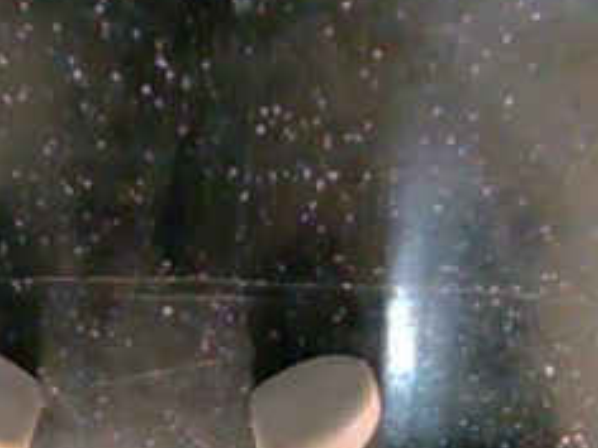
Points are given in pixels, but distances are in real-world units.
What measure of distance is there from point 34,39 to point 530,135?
48mm

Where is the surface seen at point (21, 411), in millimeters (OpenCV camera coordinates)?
(-27, 18, 76)

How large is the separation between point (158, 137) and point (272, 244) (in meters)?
0.016

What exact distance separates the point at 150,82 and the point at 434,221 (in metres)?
0.031

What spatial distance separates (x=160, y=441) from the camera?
87mm

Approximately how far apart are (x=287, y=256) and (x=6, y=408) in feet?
0.103

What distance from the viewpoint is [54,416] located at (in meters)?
0.084

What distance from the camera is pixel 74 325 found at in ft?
0.266

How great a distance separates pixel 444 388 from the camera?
3.60 inches

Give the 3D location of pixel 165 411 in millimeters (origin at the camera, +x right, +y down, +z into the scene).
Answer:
(-14, 20, 86)

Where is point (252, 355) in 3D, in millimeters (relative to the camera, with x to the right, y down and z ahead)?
(-5, 14, 86)

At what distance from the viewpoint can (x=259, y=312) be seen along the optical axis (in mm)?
85

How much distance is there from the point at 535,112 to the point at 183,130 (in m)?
0.033

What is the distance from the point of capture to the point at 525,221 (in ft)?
0.286

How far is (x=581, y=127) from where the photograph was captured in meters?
0.086

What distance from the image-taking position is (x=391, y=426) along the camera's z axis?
0.091 meters

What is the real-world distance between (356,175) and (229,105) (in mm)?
14

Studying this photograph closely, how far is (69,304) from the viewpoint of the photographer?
0.081 m
